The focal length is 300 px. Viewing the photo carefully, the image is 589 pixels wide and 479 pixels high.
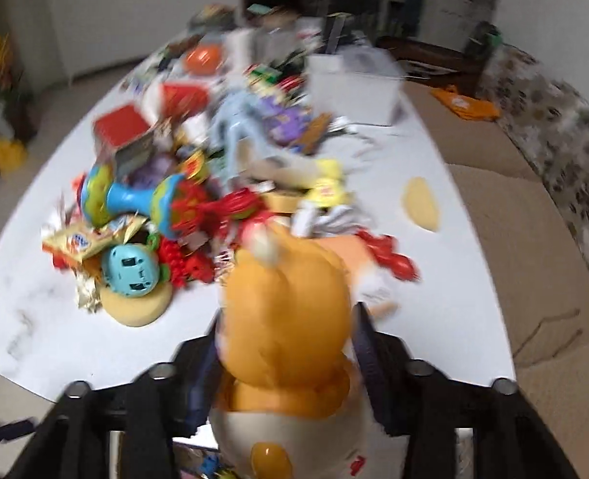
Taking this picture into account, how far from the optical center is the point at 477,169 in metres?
1.063

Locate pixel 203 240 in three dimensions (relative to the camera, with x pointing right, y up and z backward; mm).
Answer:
(-102, -1, -324)

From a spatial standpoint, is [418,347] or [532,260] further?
[532,260]

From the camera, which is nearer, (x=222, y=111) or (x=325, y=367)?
(x=325, y=367)

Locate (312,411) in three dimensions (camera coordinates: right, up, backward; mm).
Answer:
(6, -58, -89)

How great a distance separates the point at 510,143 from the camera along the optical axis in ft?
3.995

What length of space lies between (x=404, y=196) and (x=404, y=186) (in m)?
0.045

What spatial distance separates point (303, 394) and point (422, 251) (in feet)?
1.050

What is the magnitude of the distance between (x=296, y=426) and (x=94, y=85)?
3.950 m

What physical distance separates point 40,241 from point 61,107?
329.8 centimetres

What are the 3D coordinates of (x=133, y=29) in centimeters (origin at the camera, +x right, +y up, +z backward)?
(-181.8, 238.1, -239.0)

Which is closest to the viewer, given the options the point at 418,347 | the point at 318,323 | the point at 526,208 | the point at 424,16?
the point at 318,323

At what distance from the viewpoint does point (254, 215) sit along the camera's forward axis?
12.61 inches

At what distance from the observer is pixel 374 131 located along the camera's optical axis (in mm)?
528

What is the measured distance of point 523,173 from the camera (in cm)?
108.3

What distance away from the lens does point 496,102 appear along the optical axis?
130.7 cm

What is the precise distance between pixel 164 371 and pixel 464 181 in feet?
3.902

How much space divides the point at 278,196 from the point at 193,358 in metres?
0.264

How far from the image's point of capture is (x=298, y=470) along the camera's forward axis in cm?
8.3

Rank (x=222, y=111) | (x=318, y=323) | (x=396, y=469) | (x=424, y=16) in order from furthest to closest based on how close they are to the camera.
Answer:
(x=424, y=16) > (x=396, y=469) > (x=222, y=111) > (x=318, y=323)

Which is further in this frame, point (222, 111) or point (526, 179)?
point (526, 179)

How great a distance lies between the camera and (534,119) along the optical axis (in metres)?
1.022

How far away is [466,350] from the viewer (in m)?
0.282
